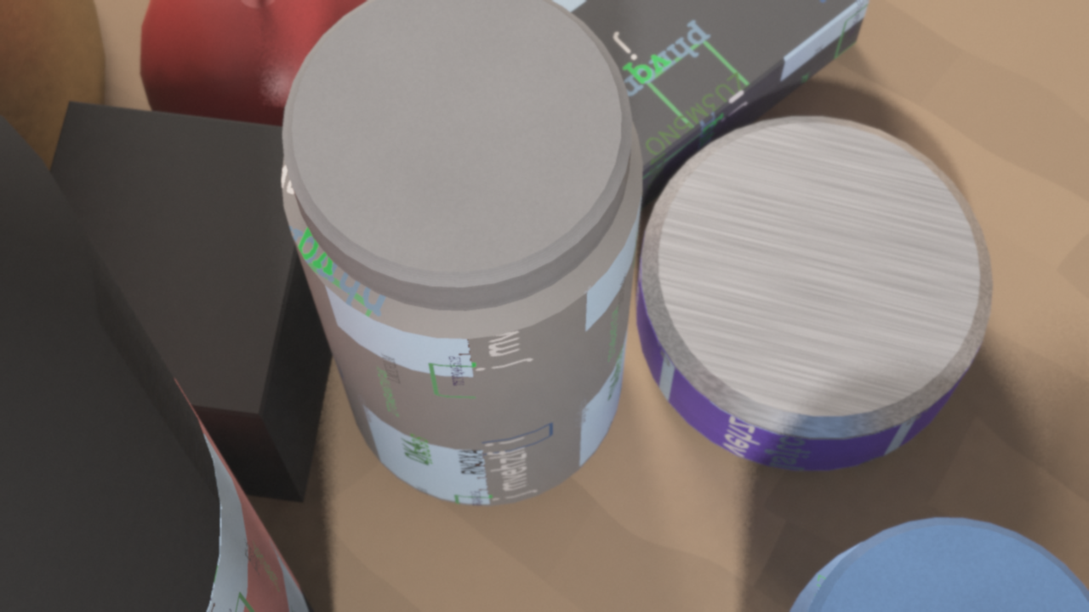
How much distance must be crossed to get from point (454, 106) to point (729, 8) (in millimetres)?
159

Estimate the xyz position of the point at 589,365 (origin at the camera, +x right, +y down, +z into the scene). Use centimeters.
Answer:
(0.9, 1.3, 36.2)

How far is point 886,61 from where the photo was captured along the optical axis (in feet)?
1.563

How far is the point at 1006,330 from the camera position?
1.463 ft

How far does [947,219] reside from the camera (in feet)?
1.376

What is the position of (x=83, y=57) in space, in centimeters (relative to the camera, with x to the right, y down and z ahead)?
(-12.0, -6.5, 44.9)

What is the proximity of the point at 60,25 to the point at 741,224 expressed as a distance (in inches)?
6.86

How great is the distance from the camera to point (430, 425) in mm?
369

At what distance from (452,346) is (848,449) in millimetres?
130

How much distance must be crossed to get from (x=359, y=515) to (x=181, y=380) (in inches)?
2.96

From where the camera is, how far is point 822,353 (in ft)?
1.334

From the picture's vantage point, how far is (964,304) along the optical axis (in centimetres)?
41.1

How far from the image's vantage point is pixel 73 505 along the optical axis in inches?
7.66

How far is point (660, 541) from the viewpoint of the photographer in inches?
16.75

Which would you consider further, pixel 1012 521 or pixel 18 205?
pixel 1012 521

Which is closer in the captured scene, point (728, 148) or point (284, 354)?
point (284, 354)

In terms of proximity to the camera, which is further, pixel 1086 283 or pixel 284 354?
pixel 1086 283

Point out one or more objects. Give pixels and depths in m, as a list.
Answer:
- jar (468, 235): 0.304 m
